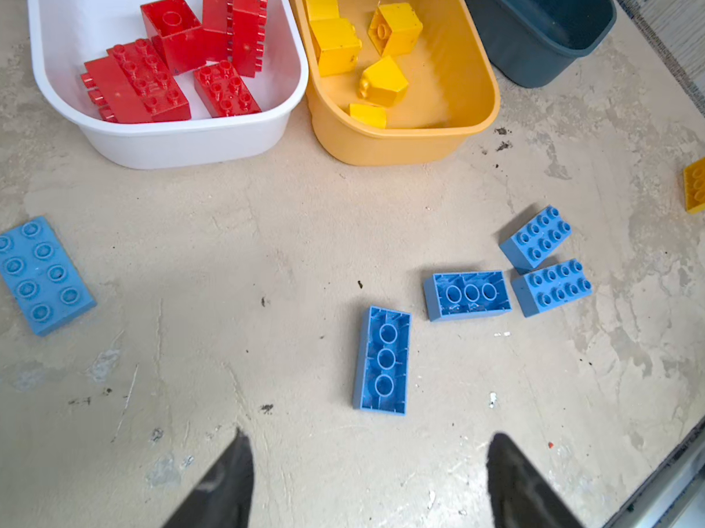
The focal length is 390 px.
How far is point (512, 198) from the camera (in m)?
0.382
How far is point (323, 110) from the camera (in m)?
0.291
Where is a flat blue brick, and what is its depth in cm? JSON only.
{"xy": [40, 275], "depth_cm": 23.4}
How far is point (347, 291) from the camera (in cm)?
29.8
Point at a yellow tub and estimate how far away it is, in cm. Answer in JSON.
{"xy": [395, 145], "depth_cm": 30.1}
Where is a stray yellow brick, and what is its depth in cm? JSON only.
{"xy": [703, 183], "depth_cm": 45.1}
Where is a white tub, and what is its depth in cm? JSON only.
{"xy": [172, 145], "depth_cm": 25.3}
